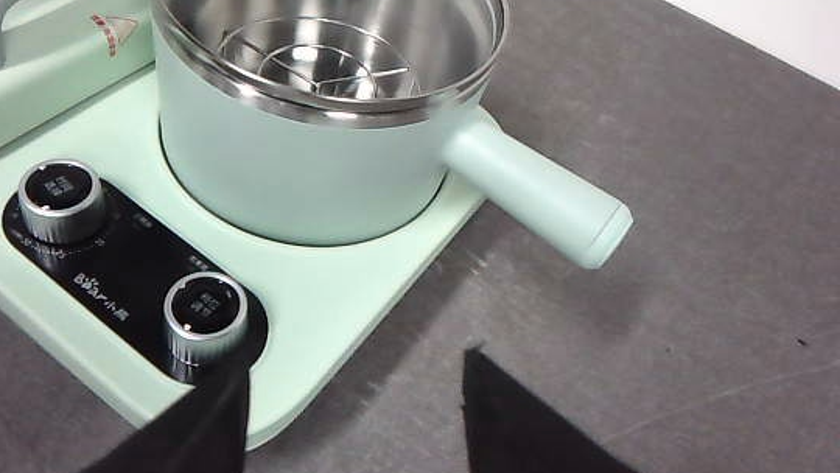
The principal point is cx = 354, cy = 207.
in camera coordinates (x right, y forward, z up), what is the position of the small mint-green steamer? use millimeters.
-13, 366, 94
